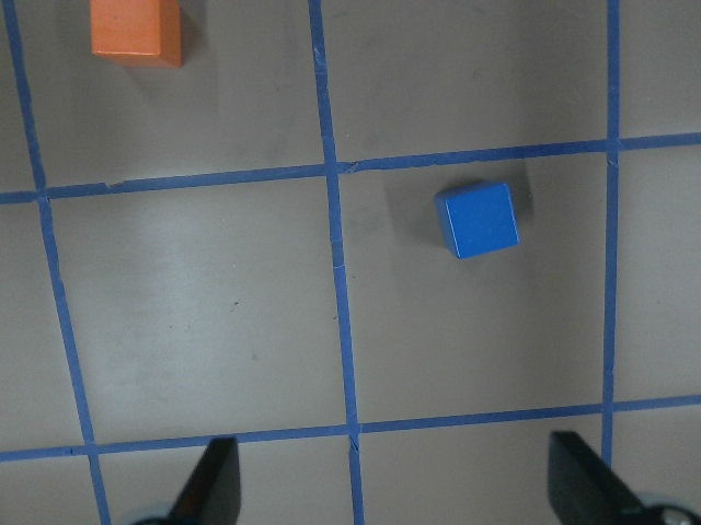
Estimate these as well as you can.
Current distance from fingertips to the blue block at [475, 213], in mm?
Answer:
Measured at the fingertips, my distance to the blue block at [475, 213] is 258 mm.
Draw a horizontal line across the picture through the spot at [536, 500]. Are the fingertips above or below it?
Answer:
The fingertips appear above the spot at [536, 500] in the picture.
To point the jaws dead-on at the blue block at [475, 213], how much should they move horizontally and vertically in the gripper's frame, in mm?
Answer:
The sideways and vertical offset from the gripper's axis to the blue block at [475, 213] is 80 mm right and 69 mm up.
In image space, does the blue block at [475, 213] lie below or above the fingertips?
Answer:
In the 2D image, the blue block at [475, 213] is above the fingertips.
